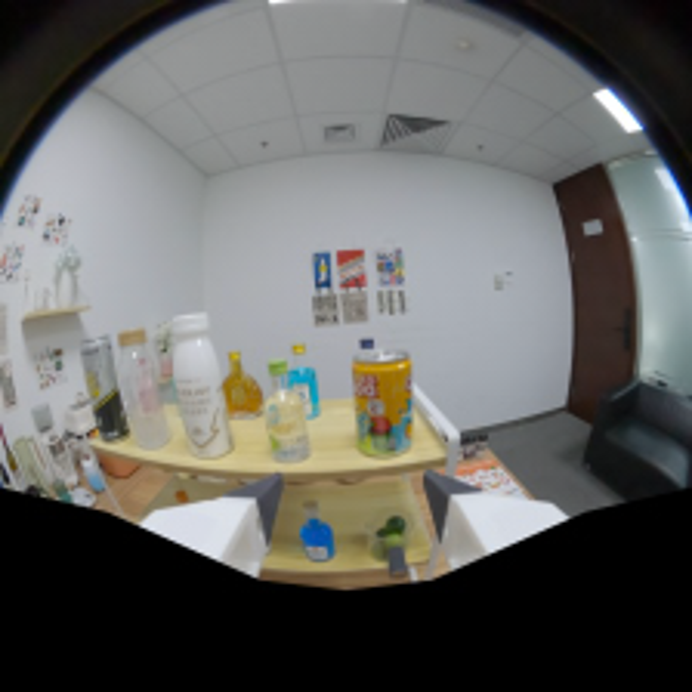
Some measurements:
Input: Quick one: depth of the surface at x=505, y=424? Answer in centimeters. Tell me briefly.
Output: The depth is 221 cm.
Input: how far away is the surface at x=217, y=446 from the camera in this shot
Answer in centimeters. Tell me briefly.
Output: Around 24 cm.
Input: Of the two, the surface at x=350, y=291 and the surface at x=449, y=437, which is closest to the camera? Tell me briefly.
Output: the surface at x=449, y=437
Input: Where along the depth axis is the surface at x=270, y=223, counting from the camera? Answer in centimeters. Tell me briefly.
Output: About 192 cm from the camera.
